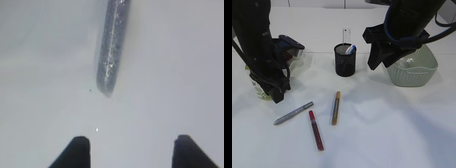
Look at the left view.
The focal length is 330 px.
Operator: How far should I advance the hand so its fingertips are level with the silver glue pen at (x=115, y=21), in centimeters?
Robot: Around 11.1 cm.
